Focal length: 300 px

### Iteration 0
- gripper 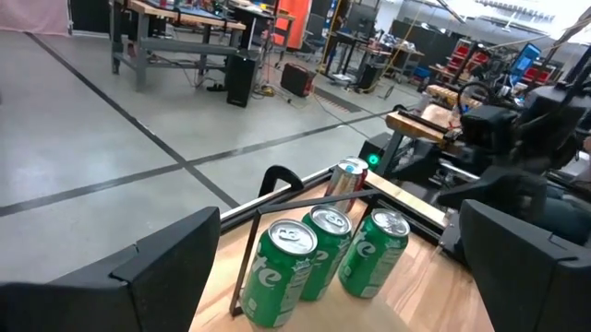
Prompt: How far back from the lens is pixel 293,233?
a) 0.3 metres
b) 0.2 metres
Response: a) 0.3 metres

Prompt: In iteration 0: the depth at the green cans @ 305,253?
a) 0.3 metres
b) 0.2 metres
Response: a) 0.3 metres

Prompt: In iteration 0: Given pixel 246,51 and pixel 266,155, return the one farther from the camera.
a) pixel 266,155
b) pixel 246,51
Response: b) pixel 246,51


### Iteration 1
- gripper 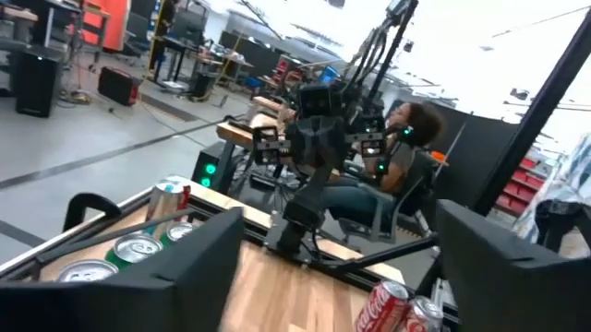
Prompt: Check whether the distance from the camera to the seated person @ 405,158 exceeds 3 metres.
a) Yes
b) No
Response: b) No

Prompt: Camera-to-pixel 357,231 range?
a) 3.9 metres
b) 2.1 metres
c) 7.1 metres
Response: b) 2.1 metres

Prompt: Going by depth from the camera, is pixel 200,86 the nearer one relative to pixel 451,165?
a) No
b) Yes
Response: a) No

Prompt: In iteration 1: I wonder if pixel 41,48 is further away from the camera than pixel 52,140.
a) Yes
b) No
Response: a) Yes

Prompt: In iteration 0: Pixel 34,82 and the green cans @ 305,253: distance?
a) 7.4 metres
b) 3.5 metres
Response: b) 3.5 metres

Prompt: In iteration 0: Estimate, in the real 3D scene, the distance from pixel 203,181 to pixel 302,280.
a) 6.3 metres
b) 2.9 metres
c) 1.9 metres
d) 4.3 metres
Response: c) 1.9 metres

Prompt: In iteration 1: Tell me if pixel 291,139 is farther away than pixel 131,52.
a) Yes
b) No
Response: b) No

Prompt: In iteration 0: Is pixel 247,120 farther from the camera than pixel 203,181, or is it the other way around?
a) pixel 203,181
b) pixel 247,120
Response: b) pixel 247,120

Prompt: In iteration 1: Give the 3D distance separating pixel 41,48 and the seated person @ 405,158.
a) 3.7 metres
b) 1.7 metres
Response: a) 3.7 metres

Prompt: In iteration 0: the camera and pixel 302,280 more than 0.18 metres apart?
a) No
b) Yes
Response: b) Yes

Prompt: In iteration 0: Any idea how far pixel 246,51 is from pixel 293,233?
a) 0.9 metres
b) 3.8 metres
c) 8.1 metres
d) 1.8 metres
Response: b) 3.8 metres

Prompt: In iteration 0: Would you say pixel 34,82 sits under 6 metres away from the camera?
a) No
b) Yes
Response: b) Yes

